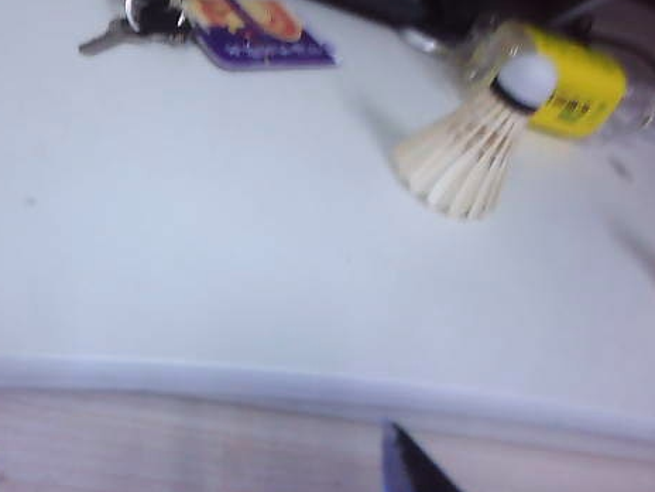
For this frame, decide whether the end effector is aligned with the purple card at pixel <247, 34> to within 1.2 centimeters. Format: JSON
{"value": false}
